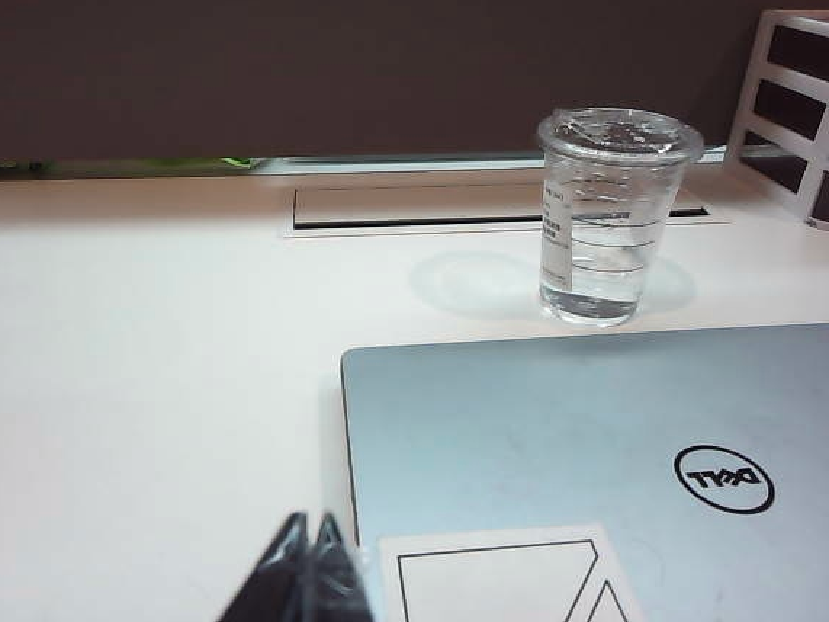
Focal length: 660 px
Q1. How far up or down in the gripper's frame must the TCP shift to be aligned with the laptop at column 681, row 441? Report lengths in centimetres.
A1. Down 13.7 cm

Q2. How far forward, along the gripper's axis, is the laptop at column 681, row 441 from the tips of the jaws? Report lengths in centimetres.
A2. 16.8 cm

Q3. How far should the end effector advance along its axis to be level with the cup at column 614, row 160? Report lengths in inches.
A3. 11.4 in

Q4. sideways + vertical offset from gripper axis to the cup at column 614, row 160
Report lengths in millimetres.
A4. Right 139 mm, down 43 mm

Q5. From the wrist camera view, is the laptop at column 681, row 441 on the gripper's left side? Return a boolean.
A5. False

